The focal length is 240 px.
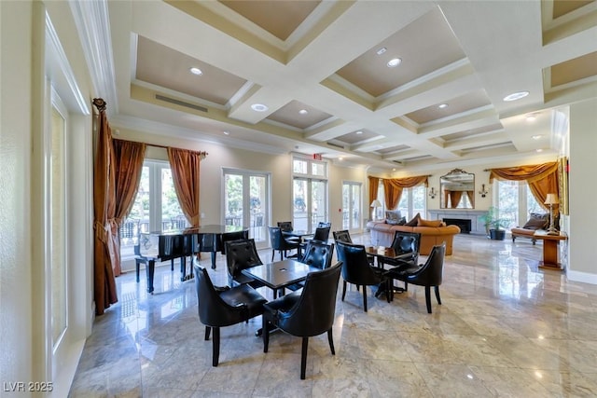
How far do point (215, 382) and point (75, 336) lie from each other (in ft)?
5.57

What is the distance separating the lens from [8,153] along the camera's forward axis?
2.95 feet

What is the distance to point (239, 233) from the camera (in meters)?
4.19

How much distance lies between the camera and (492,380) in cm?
188

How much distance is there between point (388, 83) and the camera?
12.8 feet

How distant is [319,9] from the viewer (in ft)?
7.85

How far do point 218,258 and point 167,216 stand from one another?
1551 mm

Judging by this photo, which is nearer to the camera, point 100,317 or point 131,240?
point 100,317

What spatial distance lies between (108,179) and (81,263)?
4.14 ft

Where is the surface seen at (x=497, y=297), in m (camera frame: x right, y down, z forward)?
(2.90, 1.44, 3.45)

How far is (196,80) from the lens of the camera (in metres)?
3.79

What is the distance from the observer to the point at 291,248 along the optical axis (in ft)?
16.8

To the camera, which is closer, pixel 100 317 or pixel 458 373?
pixel 458 373

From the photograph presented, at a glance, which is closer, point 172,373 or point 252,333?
point 172,373

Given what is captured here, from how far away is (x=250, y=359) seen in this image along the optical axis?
2.17 metres

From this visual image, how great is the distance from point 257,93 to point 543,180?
31.3ft

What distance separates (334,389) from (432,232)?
497cm

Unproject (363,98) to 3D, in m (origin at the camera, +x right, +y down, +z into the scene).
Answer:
(1.17, -1.82, 4.28)

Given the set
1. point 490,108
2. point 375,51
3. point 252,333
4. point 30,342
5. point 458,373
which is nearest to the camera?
point 30,342

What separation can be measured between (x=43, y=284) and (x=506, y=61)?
15.6 ft

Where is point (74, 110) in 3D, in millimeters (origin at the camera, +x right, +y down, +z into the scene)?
(-2258, -892, 2383)

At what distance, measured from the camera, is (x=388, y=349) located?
2291 millimetres

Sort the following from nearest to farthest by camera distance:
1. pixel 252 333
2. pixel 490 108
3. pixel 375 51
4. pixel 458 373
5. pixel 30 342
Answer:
pixel 30 342 → pixel 458 373 → pixel 252 333 → pixel 375 51 → pixel 490 108
